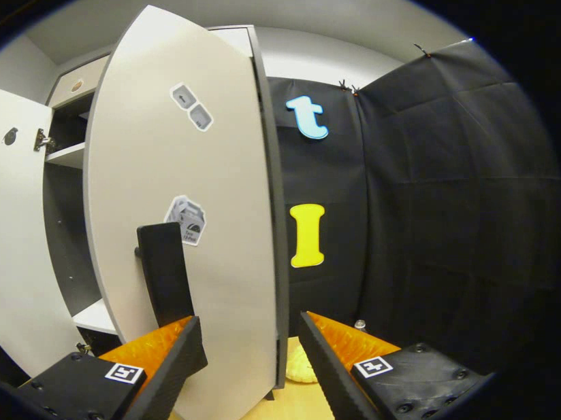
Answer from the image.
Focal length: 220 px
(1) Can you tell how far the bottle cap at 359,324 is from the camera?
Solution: 57 cm or so.
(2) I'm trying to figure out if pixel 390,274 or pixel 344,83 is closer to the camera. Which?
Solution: Pixel 390,274, it seems.
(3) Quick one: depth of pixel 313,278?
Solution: I'd estimate 107 cm.
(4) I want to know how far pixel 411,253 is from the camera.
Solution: Depth: 88 cm.
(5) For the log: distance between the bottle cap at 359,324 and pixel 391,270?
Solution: I'd say 54 cm.
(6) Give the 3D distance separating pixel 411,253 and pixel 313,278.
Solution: Just about 52 cm.
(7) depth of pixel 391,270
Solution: Pixel 391,270 sits about 100 cm away.
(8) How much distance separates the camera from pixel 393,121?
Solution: Roughly 92 cm from the viewpoint.
